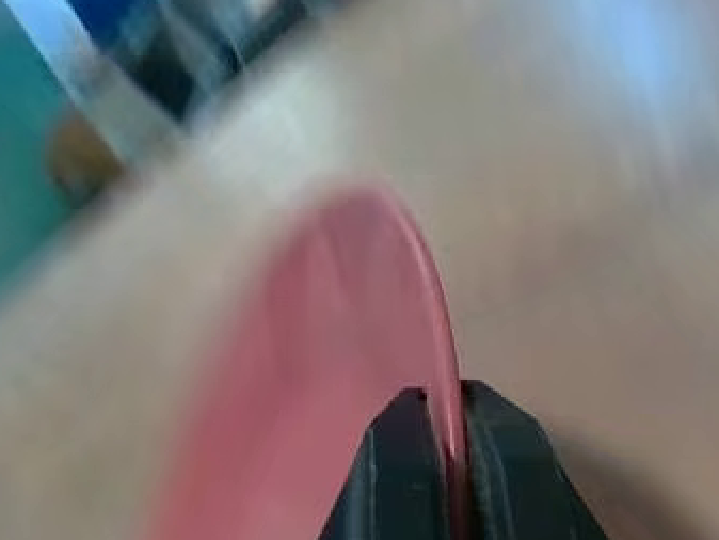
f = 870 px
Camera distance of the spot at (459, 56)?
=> Around 35.4 cm.
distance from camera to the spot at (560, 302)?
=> Roughly 20.4 cm.
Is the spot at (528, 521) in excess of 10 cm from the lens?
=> no
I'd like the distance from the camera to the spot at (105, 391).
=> Roughly 40.3 cm.
